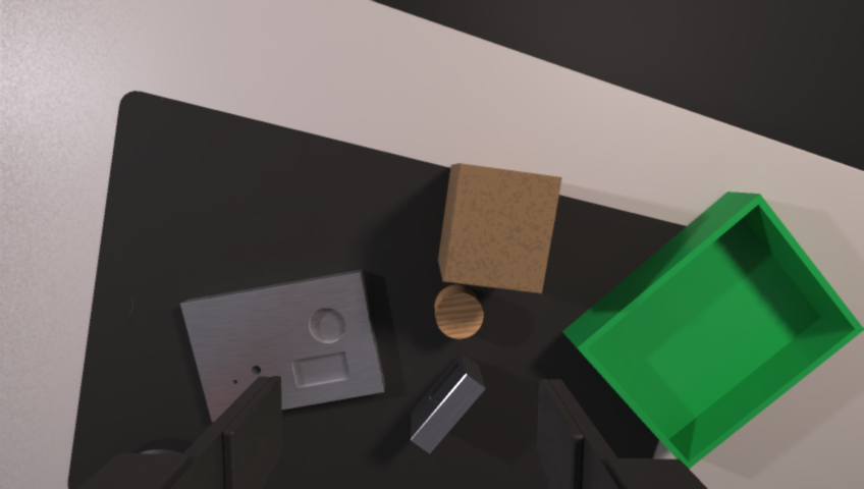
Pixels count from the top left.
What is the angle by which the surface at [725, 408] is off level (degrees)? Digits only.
90
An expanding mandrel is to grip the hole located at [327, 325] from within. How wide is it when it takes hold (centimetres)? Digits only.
3.1
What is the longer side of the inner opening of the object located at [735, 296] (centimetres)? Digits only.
17.3
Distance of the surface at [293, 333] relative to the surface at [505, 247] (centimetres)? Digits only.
19.7
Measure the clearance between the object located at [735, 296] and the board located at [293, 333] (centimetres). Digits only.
16.4
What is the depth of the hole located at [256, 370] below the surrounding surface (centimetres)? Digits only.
1.1
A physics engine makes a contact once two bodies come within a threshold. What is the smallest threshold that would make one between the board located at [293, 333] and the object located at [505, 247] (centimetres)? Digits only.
6.6
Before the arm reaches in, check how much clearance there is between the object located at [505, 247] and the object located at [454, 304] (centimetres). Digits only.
1.9
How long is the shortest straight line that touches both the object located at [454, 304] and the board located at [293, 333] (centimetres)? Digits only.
5.6
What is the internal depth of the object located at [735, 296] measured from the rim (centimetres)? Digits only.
3.2
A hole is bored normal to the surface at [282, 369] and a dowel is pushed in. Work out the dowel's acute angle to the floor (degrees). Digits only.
90
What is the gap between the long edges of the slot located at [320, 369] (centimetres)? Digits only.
2.6
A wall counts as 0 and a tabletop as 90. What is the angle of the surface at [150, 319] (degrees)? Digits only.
90
